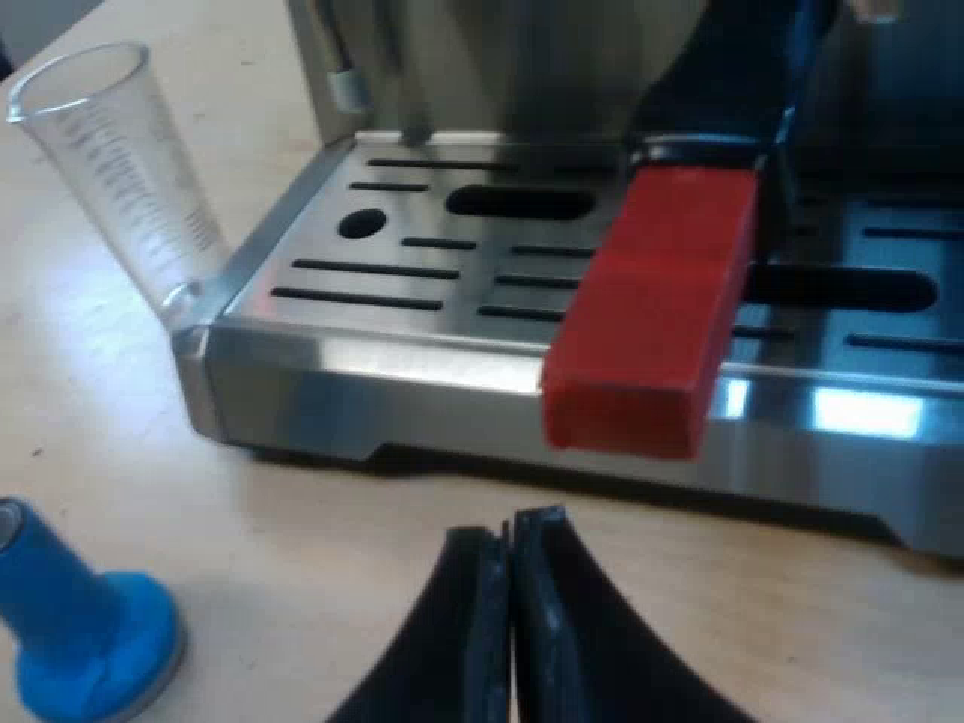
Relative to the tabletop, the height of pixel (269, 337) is 0.056m.
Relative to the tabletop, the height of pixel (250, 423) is 0.026m.
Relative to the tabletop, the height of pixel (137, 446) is 0.000m.
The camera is 0.242m above the tabletop.
